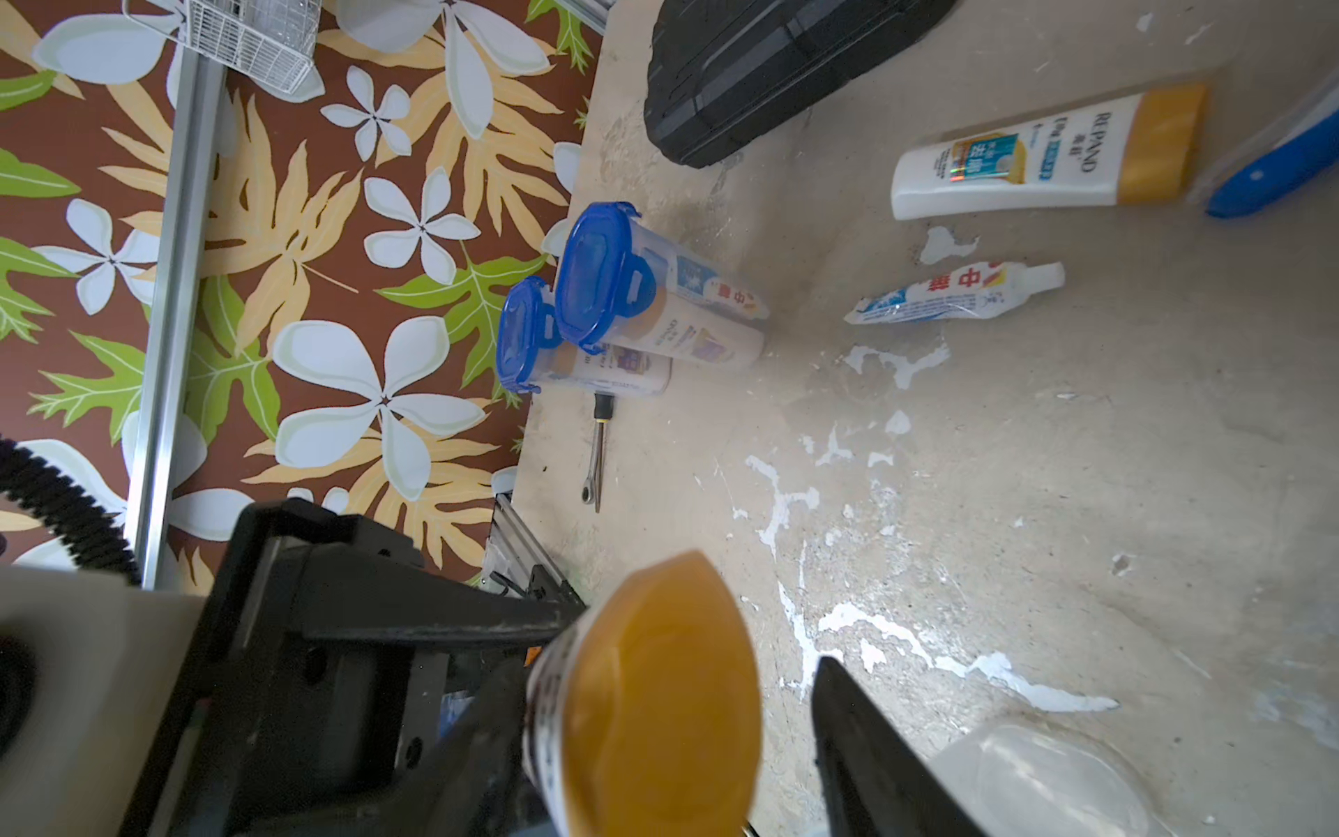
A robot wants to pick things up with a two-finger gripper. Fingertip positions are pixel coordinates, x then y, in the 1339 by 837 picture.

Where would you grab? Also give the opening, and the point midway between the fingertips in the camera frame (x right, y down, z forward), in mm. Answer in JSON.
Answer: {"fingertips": [[1008, 236], [1040, 114]], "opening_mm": 57, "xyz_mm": [180, -113, 237]}

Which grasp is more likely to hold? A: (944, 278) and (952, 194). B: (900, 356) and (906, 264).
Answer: B

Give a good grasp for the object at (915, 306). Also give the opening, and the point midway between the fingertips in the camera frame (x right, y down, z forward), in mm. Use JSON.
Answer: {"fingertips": [[937, 342], [945, 257]], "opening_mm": 45, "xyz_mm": [154, -61, 264]}

